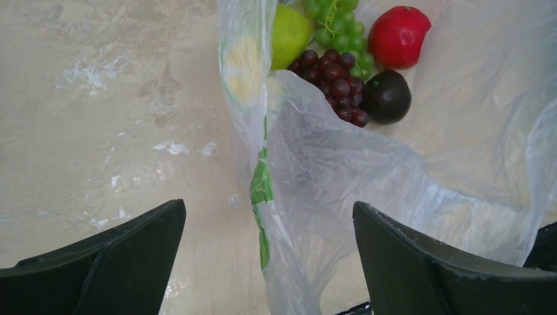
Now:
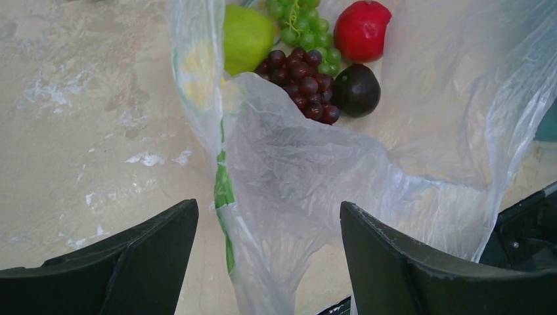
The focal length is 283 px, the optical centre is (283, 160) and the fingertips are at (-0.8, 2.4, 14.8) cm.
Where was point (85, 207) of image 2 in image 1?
[110, 189]
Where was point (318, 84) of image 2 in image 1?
[350, 88]
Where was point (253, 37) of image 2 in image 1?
[289, 35]
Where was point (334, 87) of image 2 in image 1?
[364, 92]
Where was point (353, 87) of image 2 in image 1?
[384, 93]
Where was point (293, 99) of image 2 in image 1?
[327, 100]
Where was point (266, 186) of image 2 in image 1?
[300, 186]
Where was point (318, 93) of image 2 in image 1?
[349, 96]
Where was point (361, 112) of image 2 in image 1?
[390, 119]
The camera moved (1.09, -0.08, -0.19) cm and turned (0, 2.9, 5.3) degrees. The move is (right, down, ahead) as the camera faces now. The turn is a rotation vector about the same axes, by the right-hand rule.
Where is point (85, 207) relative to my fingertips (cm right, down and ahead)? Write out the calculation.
Same point in image 1: (110, 189)
Lens distortion: small
With the camera's turn undone = (110, 189) rotated by (0, -2.9, -5.3) degrees = (93, 207)
Disparity in x = 93 − 85 = 8 px, too small to triangulate
Estimated depth ≈ 29.8 cm
Right of the camera ≈ -21.1 cm
Down from the camera ≈ 5.1 cm
From the fingertips = (right, down, depth) − fingertips = (-21.1, 5.1, 29.8) − (-0.8, 2.4, 14.8) = (-20.3, 2.7, 15.0) cm
Between the fingers? no
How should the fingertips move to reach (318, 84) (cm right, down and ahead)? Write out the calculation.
Same point in image 1: (350, 88)
Lens distortion: small
With the camera's turn undone = (350, 88) rotated by (0, -2.9, -5.3) degrees = (328, 84)
Disparity in x = 328 − 318 = 10 px
Pixels from centre = 328 − 283 = 45 px
Depth = (focal length × move right − pixels from centre × move ahead) / disparity = (283 × 1.09 − 45 × (-0.19)) / 10 = (308.47 − (-8.55)) / 10 = 317.02 / 10 = 31.7 cm
Right of the camera = (x − centre x) × depth / focal length = (318 − 283) × 31.7 / 283 = 3.9 cm
Down from the camera = (y − centre y) × depth / focal length = (84 − 160) × 31.7 / 283 = -8.5 cm
From the fingertips = (right, down, depth) − fingertips = (3.9, -8.5, 31.7) − (-0.8, 2.4, 14.8) = (4.7, -10.9, 16.9) cm
Between the fingers? no
